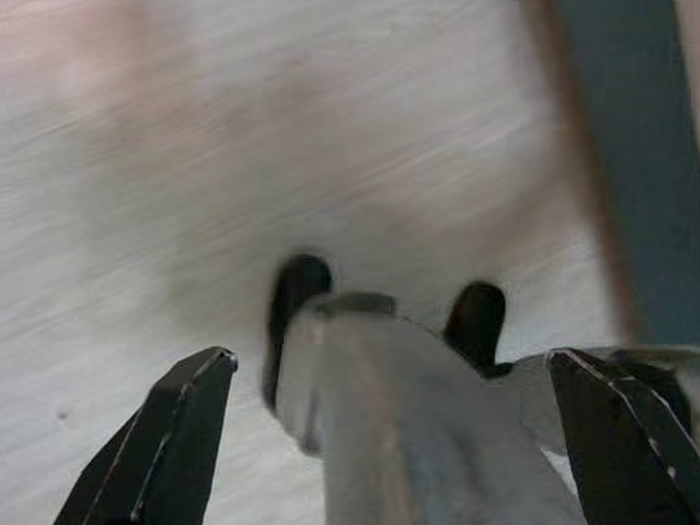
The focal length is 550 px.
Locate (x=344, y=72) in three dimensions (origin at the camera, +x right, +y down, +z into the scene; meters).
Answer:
(-0.006, -0.199, 0.582)

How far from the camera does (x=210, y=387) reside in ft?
0.31

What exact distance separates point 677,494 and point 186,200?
1.785 ft

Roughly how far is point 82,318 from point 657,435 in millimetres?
575

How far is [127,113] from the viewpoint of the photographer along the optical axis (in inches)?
21.46

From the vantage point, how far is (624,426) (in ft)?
0.28

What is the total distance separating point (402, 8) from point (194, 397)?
0.58 metres

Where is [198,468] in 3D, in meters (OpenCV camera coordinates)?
(-0.025, 0.034, 0.089)

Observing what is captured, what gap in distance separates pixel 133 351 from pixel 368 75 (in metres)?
0.38

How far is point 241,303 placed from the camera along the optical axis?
57.9 centimetres

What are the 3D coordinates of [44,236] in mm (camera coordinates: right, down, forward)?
(-303, -26, 543)

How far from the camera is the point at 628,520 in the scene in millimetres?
81

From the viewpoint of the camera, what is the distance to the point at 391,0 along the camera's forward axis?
584 mm

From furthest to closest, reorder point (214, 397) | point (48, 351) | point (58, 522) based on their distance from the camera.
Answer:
1. point (48, 351)
2. point (214, 397)
3. point (58, 522)

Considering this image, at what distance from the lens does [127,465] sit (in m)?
0.07

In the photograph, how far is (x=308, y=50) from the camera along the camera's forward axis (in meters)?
0.57

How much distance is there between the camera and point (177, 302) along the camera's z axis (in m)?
0.57

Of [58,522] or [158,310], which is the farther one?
[158,310]

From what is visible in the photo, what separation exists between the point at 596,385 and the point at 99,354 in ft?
1.84

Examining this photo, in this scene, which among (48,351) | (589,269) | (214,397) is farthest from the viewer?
(589,269)

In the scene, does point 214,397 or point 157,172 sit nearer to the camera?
point 214,397

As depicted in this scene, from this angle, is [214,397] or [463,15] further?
[463,15]

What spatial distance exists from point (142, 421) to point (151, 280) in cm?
51.2
